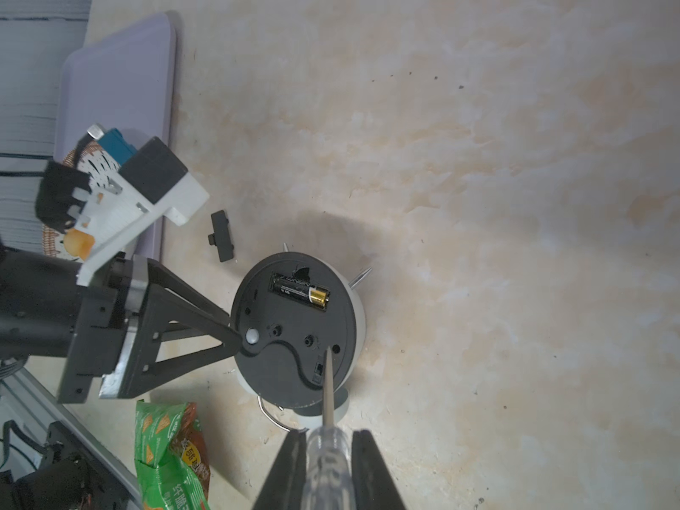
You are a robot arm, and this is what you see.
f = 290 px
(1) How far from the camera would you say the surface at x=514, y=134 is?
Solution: 22.4 cm
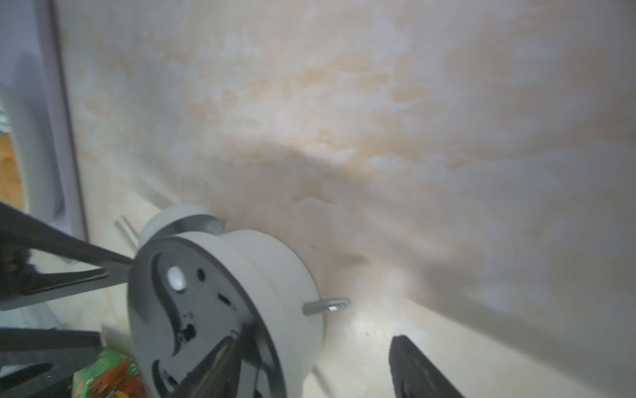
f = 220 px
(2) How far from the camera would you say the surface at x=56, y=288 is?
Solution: 13.9 cm
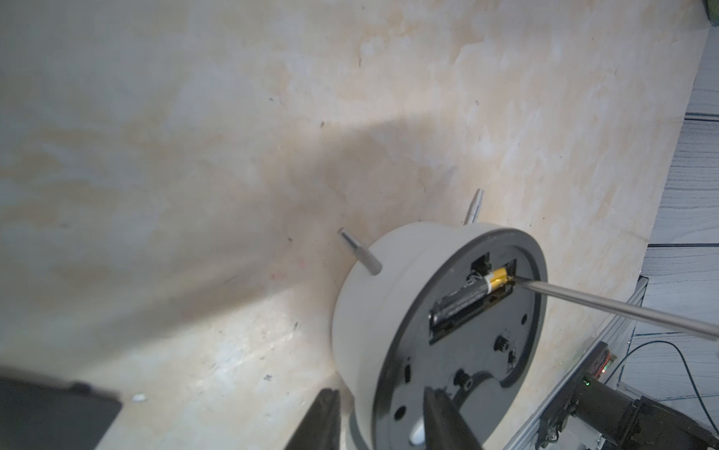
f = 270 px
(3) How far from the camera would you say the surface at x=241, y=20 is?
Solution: 8.9 cm
